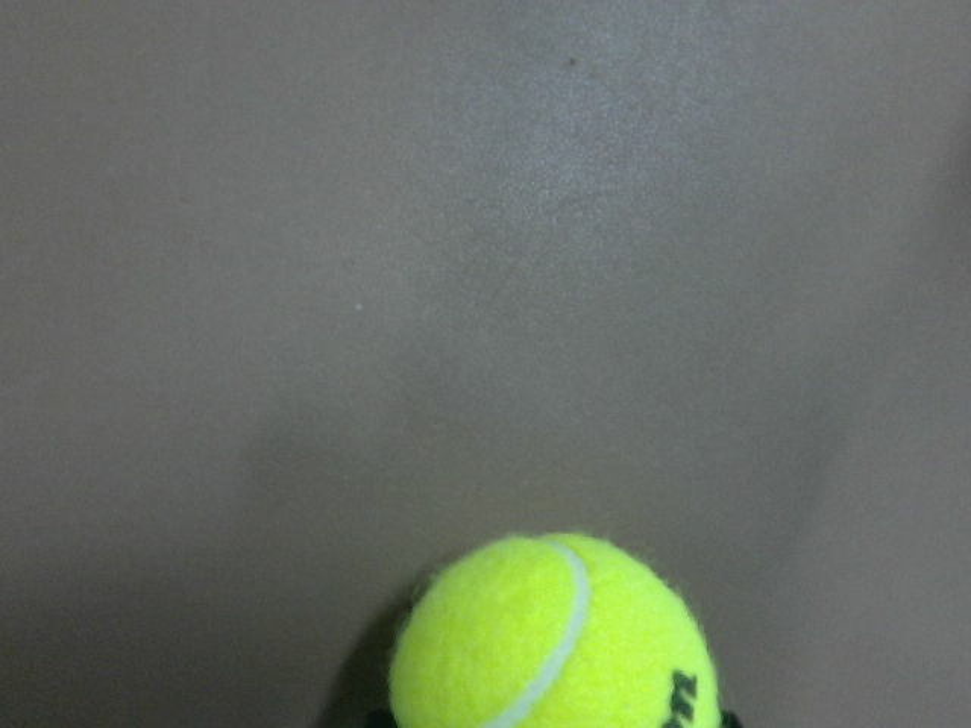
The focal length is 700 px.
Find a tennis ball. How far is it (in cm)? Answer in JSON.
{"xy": [551, 630], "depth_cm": 13.0}
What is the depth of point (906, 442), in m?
0.199
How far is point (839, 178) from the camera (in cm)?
19.8
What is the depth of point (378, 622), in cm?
17.3
